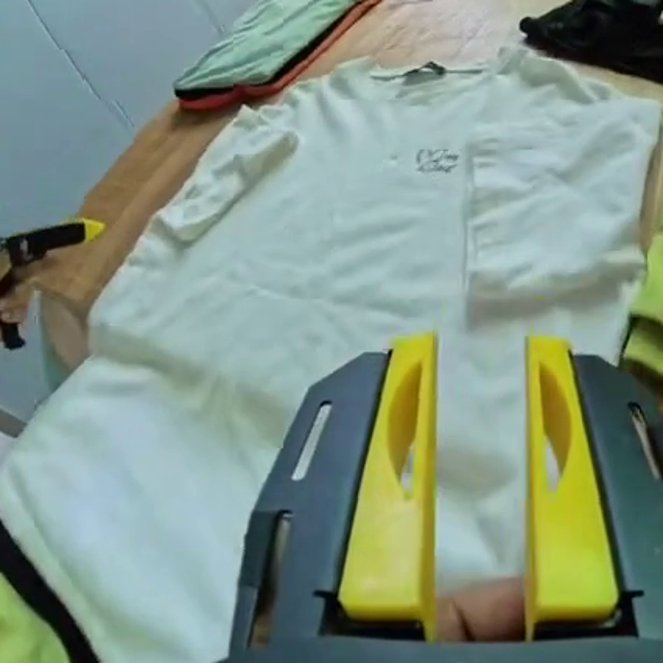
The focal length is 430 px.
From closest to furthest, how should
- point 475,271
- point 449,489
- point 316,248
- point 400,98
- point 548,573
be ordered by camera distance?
1. point 548,573
2. point 449,489
3. point 475,271
4. point 316,248
5. point 400,98

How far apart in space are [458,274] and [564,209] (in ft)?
0.27

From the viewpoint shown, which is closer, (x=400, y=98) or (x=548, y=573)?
(x=548, y=573)

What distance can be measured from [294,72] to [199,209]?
320 mm

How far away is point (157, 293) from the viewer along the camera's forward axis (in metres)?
0.43

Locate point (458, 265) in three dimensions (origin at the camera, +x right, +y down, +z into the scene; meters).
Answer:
(0.080, -0.044, 0.273)

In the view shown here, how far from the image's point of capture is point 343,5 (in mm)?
678

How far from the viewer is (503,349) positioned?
229mm

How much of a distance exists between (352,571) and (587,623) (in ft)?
0.13

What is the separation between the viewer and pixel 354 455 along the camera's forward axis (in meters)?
0.08

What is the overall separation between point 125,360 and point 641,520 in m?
0.45

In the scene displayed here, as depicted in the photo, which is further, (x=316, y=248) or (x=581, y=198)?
(x=316, y=248)

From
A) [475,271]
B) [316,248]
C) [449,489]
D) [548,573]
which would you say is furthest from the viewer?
[316,248]

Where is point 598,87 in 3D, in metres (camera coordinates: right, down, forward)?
(0.225, -0.234, 0.312)

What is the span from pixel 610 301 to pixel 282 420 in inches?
8.48

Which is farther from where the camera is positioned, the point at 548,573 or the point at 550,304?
the point at 550,304

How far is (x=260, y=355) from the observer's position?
321mm

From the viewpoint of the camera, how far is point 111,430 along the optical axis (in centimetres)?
38.5

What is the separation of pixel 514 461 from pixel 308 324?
17.3cm

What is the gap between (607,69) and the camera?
33.5 cm

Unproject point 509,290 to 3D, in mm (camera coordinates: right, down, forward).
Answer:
(101, -25, 236)

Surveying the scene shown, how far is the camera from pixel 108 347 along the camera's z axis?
447mm

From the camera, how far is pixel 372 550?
66 millimetres
